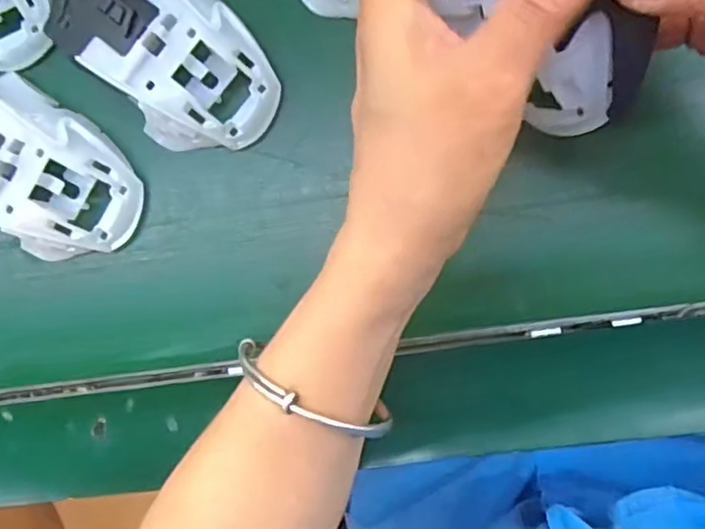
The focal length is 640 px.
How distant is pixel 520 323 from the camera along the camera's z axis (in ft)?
0.957

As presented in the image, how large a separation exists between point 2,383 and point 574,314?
287 mm

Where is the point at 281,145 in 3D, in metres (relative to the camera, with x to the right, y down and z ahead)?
(-0.033, -0.055, 0.296)

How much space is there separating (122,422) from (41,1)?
0.202 metres

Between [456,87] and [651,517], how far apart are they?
0.192 m

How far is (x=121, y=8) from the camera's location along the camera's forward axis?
0.264 metres

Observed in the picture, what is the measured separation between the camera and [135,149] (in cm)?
30.6

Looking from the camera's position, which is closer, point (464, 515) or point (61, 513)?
point (464, 515)

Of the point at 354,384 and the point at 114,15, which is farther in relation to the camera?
the point at 114,15

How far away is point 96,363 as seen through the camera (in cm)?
31.8

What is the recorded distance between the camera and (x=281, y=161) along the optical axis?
0.296 metres

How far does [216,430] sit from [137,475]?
73mm

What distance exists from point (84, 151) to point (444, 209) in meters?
0.176

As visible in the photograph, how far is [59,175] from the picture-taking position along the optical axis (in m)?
0.281

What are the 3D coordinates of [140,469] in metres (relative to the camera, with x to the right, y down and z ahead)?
(-0.100, 0.097, 0.296)

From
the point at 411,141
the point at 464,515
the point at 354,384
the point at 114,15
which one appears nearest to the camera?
the point at 411,141

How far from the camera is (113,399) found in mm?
300

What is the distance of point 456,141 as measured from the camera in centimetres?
18.4

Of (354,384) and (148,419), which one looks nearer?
(354,384)

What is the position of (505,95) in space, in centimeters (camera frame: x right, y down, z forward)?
(4.2, -4.7, 17.7)

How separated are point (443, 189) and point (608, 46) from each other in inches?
2.61

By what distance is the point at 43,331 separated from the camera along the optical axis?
317 millimetres

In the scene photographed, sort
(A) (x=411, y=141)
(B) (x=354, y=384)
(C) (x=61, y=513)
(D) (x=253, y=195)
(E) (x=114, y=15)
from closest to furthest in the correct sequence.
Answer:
(A) (x=411, y=141), (B) (x=354, y=384), (E) (x=114, y=15), (D) (x=253, y=195), (C) (x=61, y=513)
